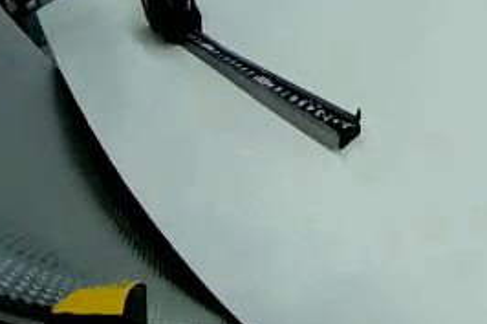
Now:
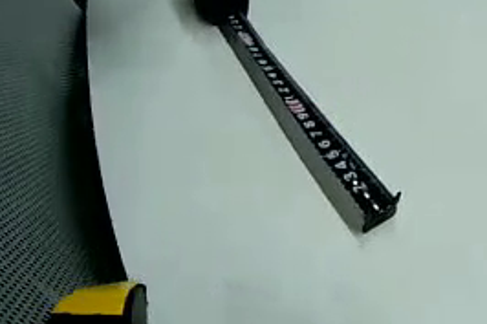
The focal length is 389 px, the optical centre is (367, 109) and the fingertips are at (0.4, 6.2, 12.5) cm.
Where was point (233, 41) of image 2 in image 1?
[197, 52]
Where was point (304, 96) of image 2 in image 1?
[268, 72]
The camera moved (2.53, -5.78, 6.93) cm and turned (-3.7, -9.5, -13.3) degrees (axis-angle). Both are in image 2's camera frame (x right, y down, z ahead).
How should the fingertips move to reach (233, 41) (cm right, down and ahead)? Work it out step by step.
In image 1: (197, 52)
Lens distortion: too large to triangulate
Depth by eye: about 32.4 cm
Right of the camera: about -11.8 cm
Down from the camera: about -6.0 cm
From the fingertips = (right, down, depth) - fingertips = (-11.8, -6.0, 32.4) - (0.4, 6.2, 12.5) = (-12.2, -12.2, 19.9) cm
Is that point where the fingertips would close? no
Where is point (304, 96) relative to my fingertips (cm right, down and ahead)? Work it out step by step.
In image 1: (268, 72)
Lens distortion: small
Without the rotation = (268, 72) rotated by (3.7, 9.5, 13.3) degrees = (347, 34)
Disparity in y = 34 - 96 = -62 px
Pixels from centre = 34 - 109 = -75 px
Depth = (focal length * move down - pixels from centre * move ahead) / disparity = (389 * (-5.78) - (-75) * 6.93) / (-62) = (-2248.42 - (-519.75)) / (-62) = -1728.67 / (-62) = 27.9 cm
Right of the camera = (x - centre x) * depth / focal length = (304 - 367) * 27.9 / 389 = -4.5 cm
Down from the camera = (y - centre y) * depth / focal length = (96 - 109) * 27.9 / 389 = -0.9 cm
From the fingertips = (right, down, depth) - fingertips = (-4.5, -0.9, 27.9) - (0.4, 6.2, 12.5) = (-4.9, -7.1, 15.4) cm
Is that point where the fingertips would close? no
